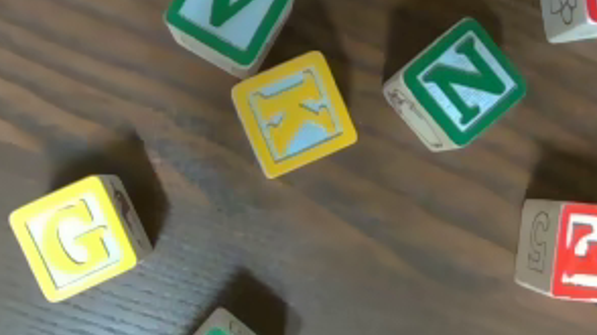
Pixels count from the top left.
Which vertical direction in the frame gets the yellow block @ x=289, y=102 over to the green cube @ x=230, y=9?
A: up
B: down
A
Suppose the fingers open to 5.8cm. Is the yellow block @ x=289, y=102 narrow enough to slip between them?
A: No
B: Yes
B
